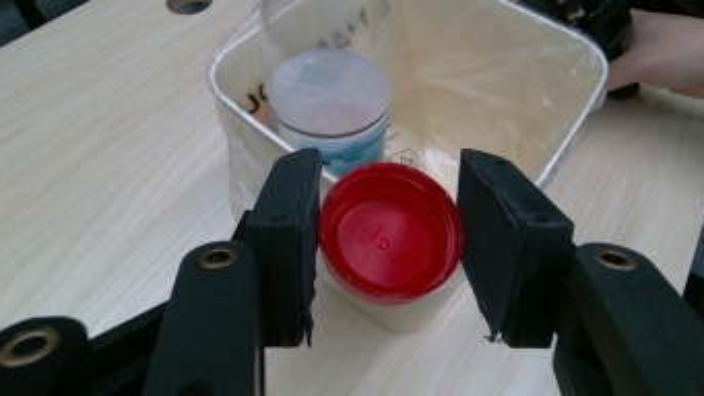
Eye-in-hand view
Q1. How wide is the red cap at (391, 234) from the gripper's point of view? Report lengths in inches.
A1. 1.1 in

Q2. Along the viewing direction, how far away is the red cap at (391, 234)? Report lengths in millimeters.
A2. 90 mm

